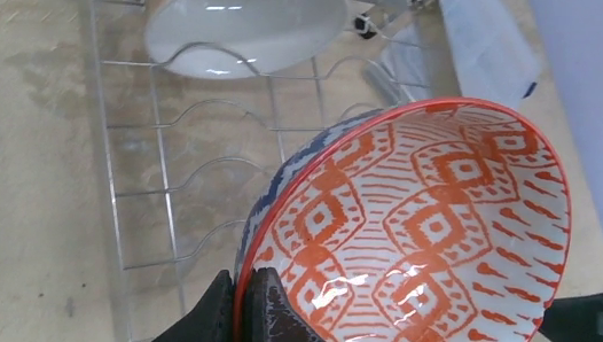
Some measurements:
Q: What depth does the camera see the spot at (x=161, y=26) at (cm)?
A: approximately 25.8 centimeters
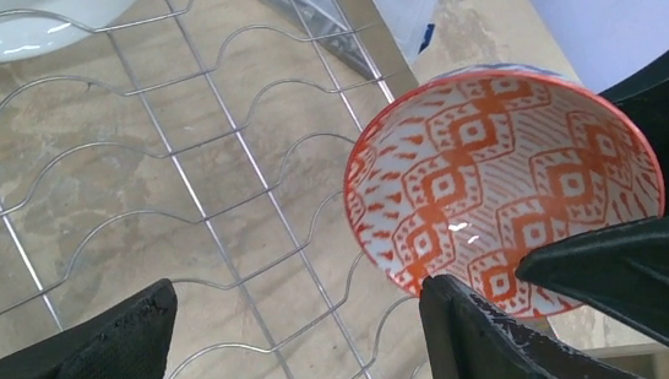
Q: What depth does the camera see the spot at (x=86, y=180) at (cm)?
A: approximately 29.4 centimeters
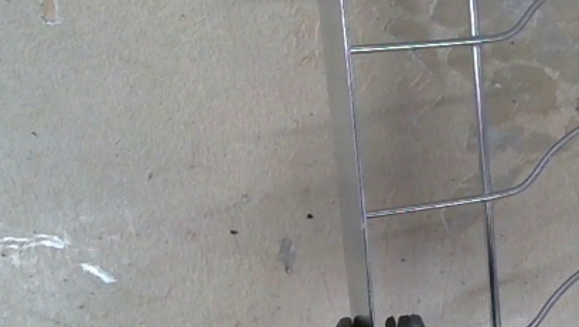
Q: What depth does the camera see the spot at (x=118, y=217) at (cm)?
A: approximately 18.6 centimeters
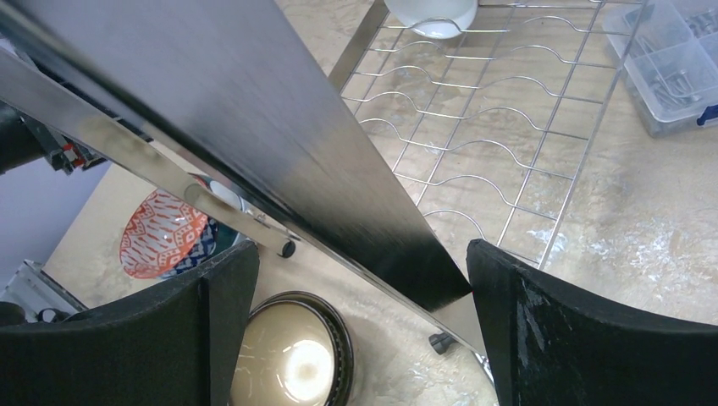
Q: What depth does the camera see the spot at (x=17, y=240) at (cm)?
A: approximately 65.0 centimeters
